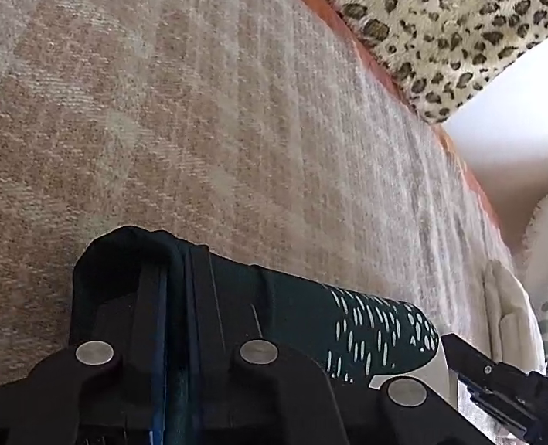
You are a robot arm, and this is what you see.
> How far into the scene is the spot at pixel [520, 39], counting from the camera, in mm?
About 427 mm.
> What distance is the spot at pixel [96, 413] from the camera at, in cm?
About 7.0 cm.
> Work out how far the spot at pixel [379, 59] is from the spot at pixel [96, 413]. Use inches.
About 16.9 in.
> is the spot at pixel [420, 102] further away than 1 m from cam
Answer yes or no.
No.
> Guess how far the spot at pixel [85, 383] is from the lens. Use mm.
About 71 mm.
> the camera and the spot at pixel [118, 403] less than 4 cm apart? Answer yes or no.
No.
